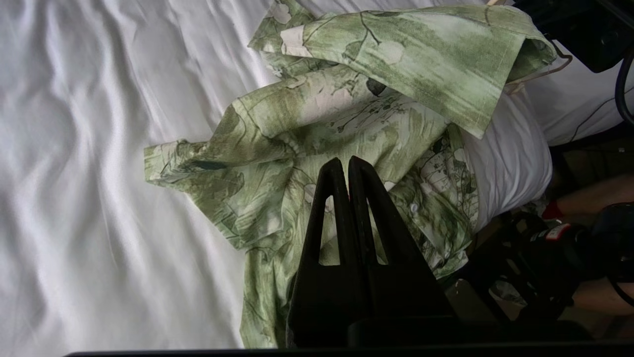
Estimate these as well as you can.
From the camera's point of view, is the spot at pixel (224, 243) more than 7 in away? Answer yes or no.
Yes

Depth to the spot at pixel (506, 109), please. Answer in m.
Approximately 0.57 m.

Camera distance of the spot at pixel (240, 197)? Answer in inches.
13 in or so.

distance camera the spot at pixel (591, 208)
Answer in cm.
Depth: 122 cm.

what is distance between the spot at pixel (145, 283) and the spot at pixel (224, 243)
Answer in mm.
Around 80 mm.

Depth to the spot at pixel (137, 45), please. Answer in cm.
Close to 34 cm.

